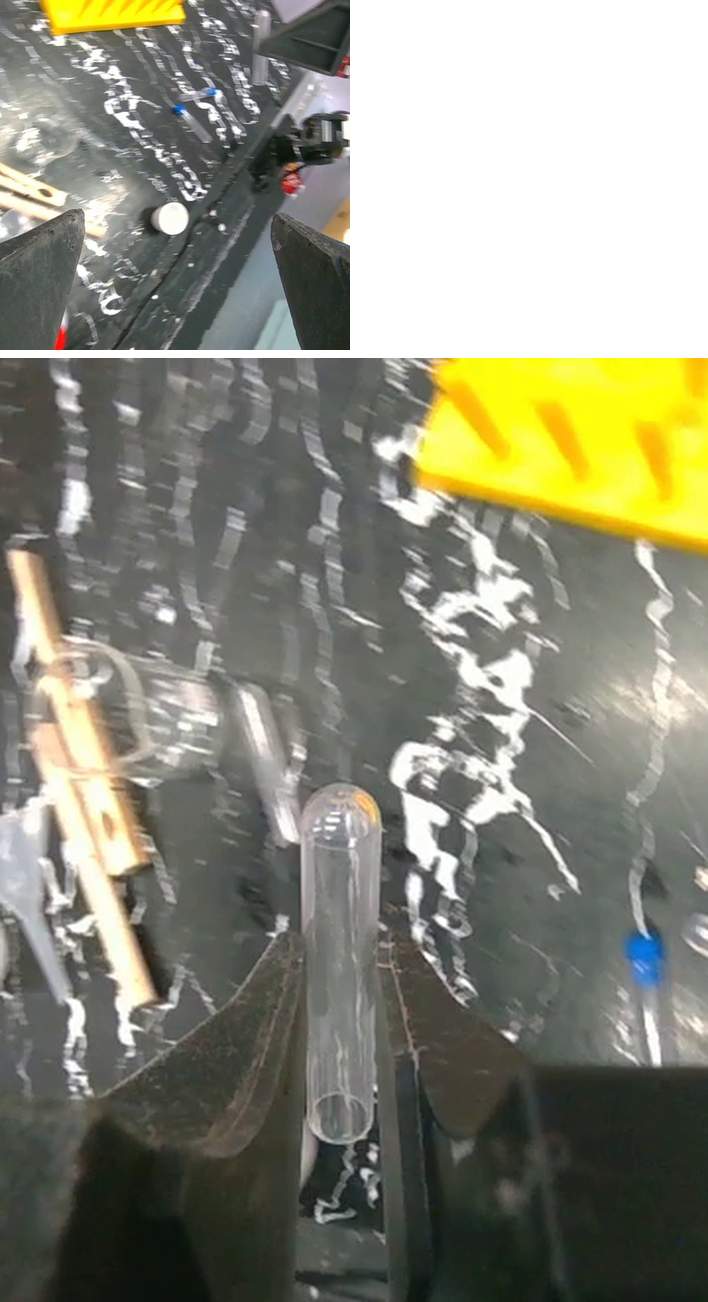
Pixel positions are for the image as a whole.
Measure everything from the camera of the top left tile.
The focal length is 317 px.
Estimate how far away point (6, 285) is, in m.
0.083
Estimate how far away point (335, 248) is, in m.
0.096
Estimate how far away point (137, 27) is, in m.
0.500
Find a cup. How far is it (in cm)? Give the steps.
Position in the image: (171, 217)
Edges: (159, 206), (183, 230)
Apparent size = √((183 - 159)² + (230 - 206)²) = 34 px
Physical size ≈ 5.0 cm
Distance = focal length · physical size / apparent size = 317 · 5.0 / 34 = 46.6 cm
